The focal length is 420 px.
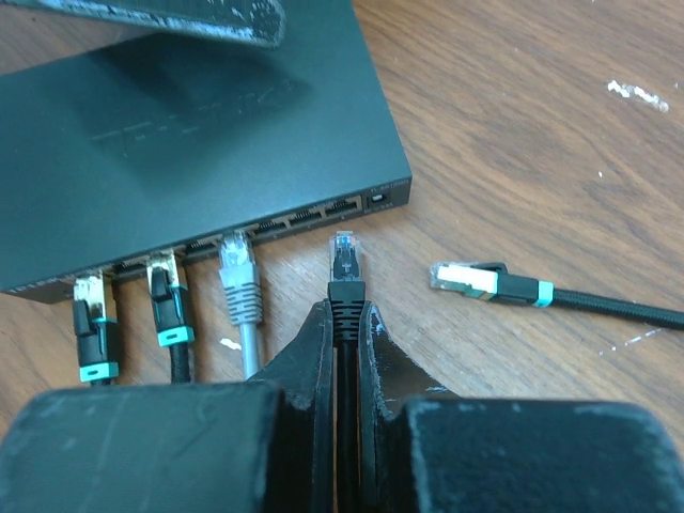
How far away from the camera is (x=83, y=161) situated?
165 millimetres

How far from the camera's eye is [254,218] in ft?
0.505

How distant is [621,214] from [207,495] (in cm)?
18.9

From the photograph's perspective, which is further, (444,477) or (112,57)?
(112,57)

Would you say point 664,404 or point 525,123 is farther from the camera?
point 525,123

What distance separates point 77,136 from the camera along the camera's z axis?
0.168 metres

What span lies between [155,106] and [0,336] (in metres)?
0.115

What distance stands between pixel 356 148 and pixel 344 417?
96 mm

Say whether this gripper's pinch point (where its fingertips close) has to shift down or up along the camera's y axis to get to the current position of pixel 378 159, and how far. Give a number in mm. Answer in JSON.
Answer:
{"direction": "up", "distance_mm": 56}

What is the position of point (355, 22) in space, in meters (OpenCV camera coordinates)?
(0.002, -0.100, 0.174)

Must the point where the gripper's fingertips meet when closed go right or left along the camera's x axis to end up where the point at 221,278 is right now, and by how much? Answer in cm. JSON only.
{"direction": "left", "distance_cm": 4.7}

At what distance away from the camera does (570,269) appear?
0.165m

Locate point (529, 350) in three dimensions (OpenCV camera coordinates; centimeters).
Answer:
(6.7, 3.3, 15.7)

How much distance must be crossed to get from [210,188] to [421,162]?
0.088 m

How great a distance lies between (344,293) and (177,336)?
64mm

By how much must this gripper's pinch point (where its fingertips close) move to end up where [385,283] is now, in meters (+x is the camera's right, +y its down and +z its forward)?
(0.015, -0.010, 0.019)

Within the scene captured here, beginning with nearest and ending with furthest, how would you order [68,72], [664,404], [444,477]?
[444,477] < [664,404] < [68,72]

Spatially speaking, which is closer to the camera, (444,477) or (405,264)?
(444,477)

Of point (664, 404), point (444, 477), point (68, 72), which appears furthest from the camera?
point (68, 72)

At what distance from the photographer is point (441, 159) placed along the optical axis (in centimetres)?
18.2

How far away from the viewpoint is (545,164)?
0.178 metres

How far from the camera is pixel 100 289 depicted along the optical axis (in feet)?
0.524

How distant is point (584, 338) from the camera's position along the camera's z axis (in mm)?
157

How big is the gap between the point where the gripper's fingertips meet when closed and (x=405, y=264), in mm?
36

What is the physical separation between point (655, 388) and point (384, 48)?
18.3 centimetres

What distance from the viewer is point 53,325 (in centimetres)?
17.3

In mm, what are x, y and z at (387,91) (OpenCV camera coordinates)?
(17, -79, 194)
